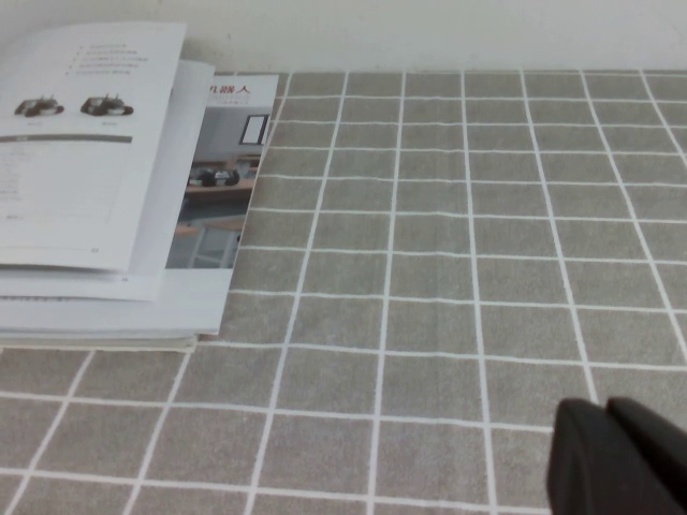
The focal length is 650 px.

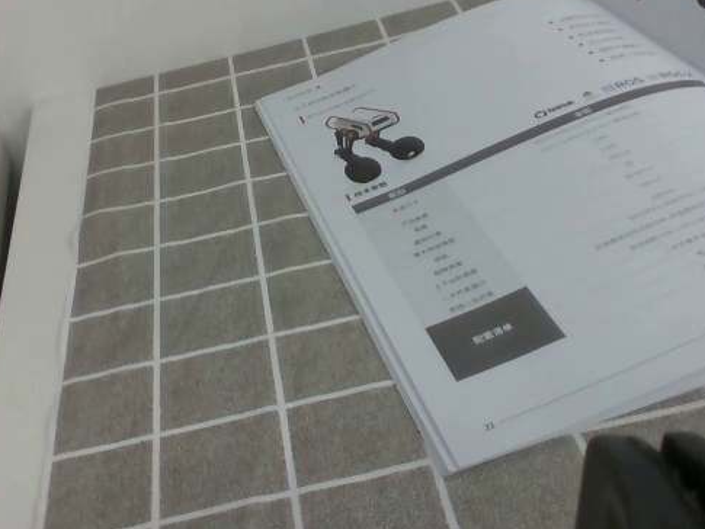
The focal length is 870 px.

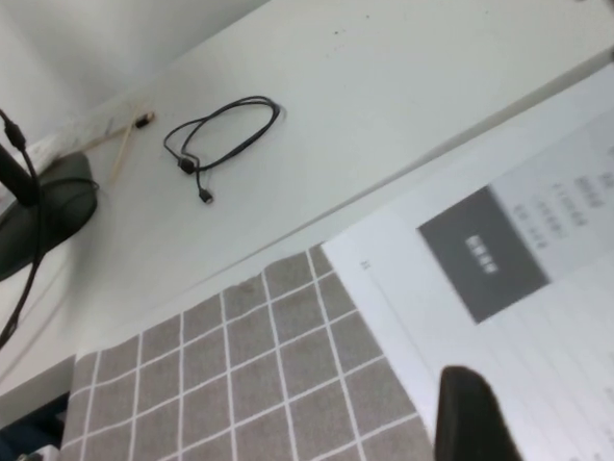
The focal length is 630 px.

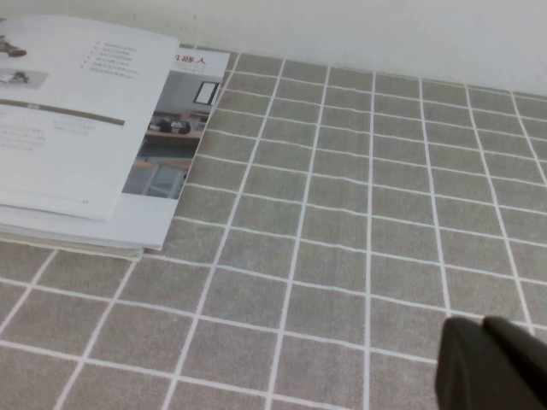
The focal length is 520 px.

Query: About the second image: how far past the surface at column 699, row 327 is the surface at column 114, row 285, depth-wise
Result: 8.2 centimeters
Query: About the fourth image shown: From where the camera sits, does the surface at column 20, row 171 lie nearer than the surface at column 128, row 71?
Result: yes
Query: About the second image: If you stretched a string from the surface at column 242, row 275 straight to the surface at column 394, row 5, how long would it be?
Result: 26.6 centimeters
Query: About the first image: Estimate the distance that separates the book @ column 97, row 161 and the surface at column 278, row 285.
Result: 13.3 centimeters
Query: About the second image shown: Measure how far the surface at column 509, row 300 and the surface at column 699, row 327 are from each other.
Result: 6.9 centimeters
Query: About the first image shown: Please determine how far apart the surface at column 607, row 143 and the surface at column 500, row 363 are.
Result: 22.0 centimeters
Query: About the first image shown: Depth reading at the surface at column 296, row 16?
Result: 52.3 centimeters
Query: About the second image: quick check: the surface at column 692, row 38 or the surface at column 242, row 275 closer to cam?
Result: the surface at column 242, row 275
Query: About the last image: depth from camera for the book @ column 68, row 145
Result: 36.0 centimeters
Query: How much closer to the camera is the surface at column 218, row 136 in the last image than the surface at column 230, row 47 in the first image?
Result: 11.3 centimeters
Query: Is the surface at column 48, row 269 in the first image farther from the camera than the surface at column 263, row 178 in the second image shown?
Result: no
